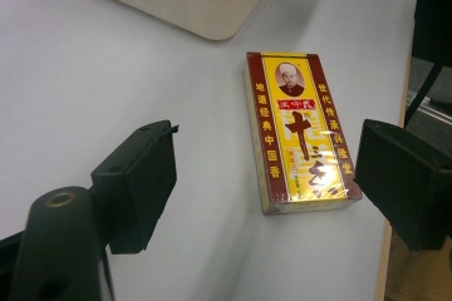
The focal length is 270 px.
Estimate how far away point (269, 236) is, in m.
0.167
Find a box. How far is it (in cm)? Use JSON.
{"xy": [305, 171], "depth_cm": 16.7}
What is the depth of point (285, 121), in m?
0.182
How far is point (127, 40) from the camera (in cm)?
22.5
